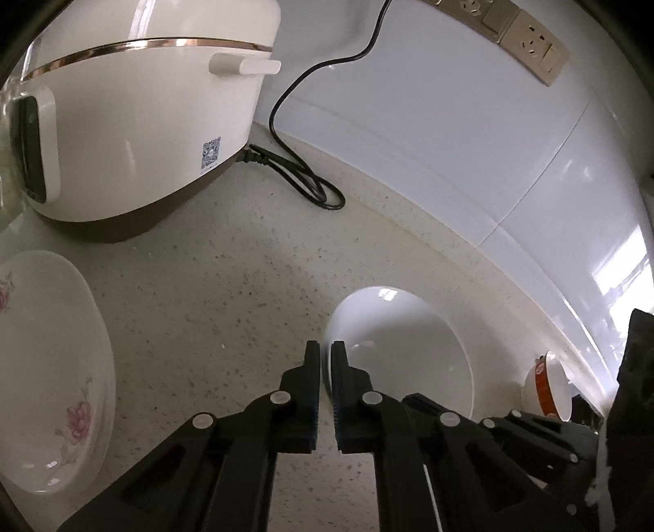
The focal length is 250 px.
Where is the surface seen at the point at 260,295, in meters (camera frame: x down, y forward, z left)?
(0.014, 0.174, 0.043)

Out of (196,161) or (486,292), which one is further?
(486,292)

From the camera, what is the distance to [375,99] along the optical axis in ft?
0.771

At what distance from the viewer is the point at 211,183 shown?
0.707ft

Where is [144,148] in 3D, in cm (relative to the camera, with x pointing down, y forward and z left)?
(-7.3, 10.4, 10.2)

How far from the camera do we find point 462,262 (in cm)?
32.5

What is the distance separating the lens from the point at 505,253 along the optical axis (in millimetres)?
298

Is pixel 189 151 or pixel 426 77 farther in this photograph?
pixel 426 77

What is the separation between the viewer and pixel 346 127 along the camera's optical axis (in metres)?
0.268

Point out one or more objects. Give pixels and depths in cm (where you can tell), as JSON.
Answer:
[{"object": "white bowl", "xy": [408, 351], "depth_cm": 16.0}, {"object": "red-and-white bowl", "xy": [549, 388]}, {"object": "tabletop", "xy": [229, 295], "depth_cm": 16.3}, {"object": "socket strip", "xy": [527, 44]}, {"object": "rice cooker", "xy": [143, 122], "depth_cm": 9.2}]

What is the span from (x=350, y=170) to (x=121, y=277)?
27.6 centimetres

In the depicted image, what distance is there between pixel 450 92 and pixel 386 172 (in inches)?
5.36

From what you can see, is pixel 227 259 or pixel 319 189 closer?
pixel 227 259

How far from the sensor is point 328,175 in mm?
307

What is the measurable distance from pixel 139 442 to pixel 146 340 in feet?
0.203

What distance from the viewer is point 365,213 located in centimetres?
30.4

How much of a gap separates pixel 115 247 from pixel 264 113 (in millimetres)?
248

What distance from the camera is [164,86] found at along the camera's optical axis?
8.6 cm
